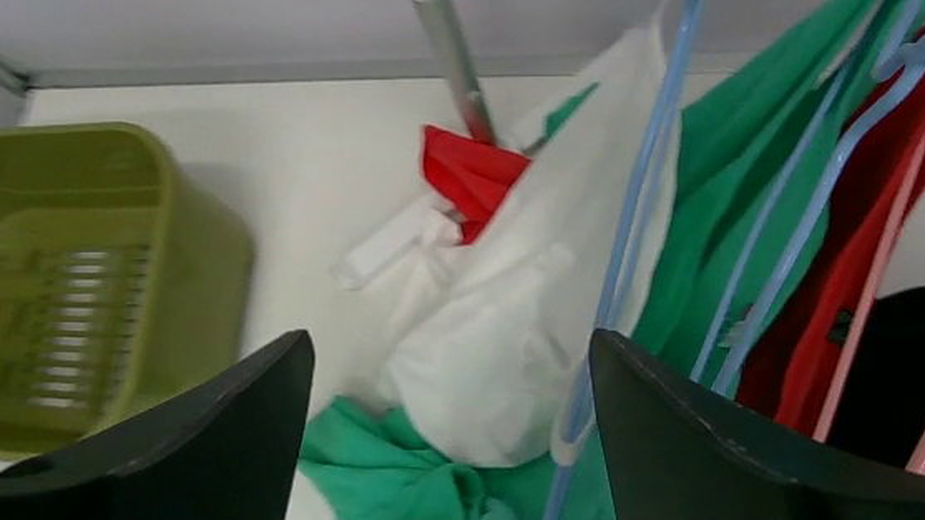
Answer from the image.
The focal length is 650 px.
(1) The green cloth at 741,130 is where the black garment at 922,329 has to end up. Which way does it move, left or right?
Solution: left
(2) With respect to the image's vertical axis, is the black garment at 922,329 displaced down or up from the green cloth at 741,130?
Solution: down
